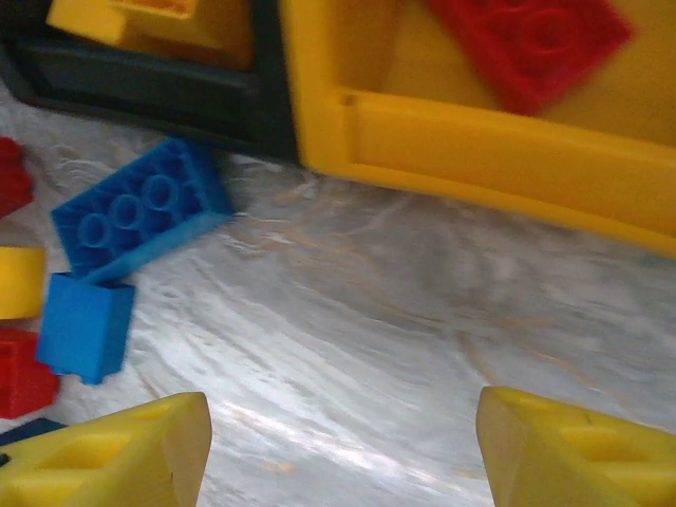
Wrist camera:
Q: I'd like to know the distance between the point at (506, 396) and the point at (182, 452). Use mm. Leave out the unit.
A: 65
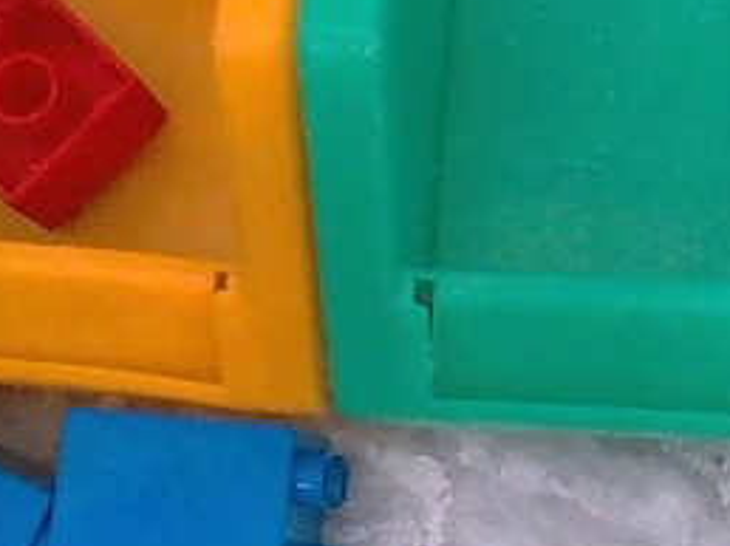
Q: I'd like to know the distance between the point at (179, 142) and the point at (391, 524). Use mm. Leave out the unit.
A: 82
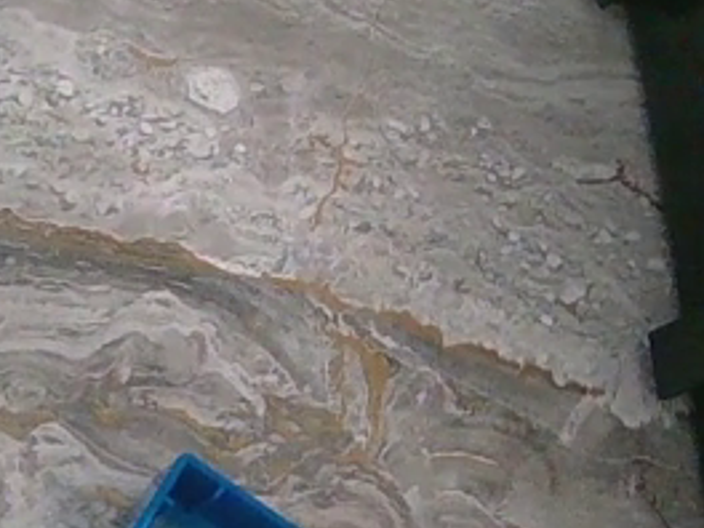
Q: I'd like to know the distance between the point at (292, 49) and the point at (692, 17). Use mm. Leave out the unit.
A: 83
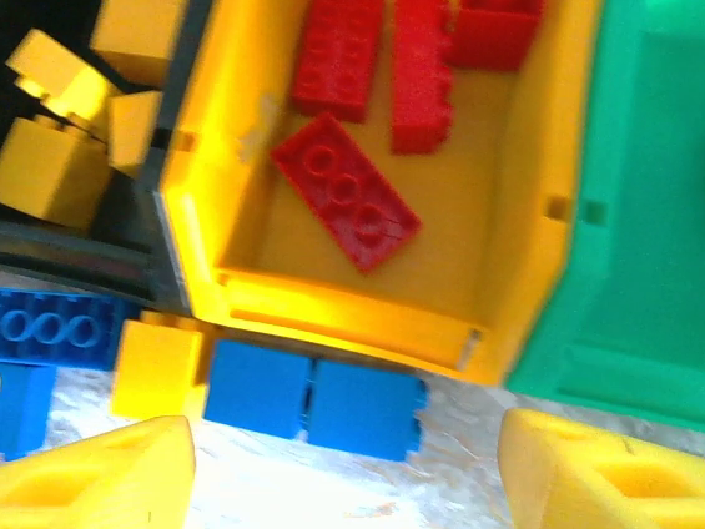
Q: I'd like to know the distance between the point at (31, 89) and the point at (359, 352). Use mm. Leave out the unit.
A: 175
